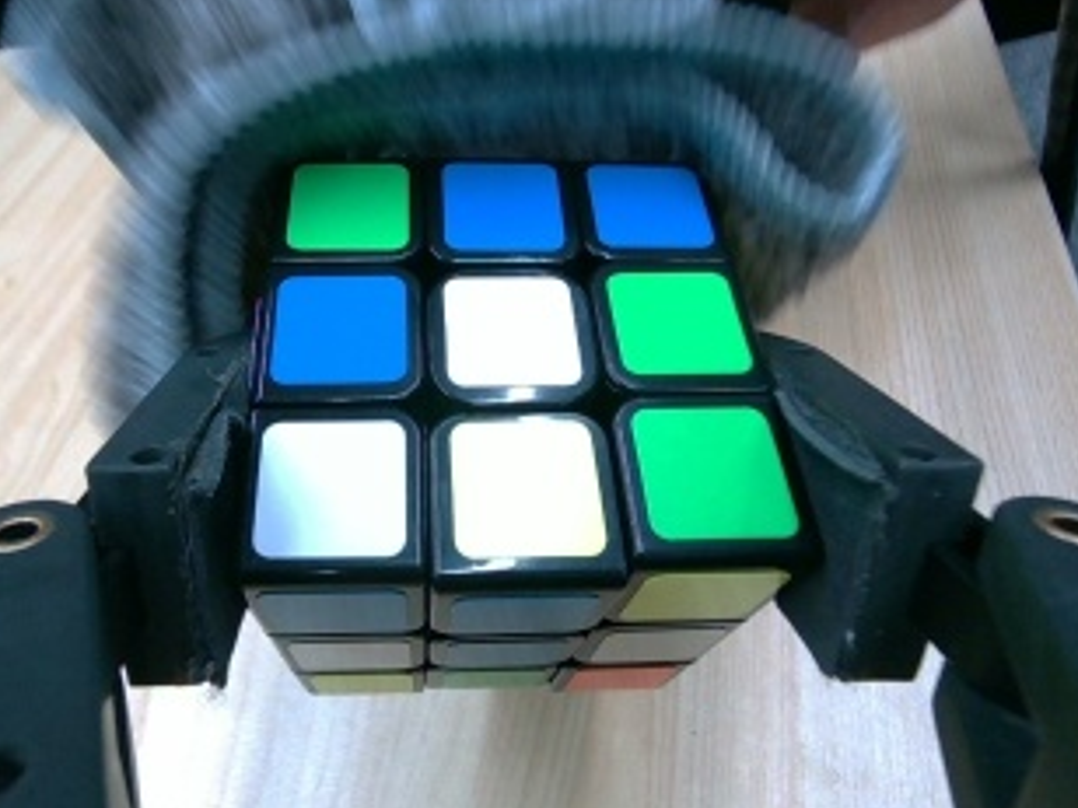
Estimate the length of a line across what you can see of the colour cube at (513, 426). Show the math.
Actual size: about 5.9 cm
Edge pixels: (253, 426), (782, 426)
Size in pixels = 782 - 253 = 529 px
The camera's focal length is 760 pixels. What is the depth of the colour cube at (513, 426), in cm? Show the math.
Depth = focal length * actual size / size in pixels = 760 * 5.9 / 529 = 8.5 cm
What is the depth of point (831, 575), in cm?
7.8
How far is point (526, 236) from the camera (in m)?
0.099
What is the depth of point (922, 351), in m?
0.227
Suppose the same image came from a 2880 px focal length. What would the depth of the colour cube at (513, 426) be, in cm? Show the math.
Depth = focal length * actual size / size in pixels = 2880 * 5.9 / 529 = 32.1 cm
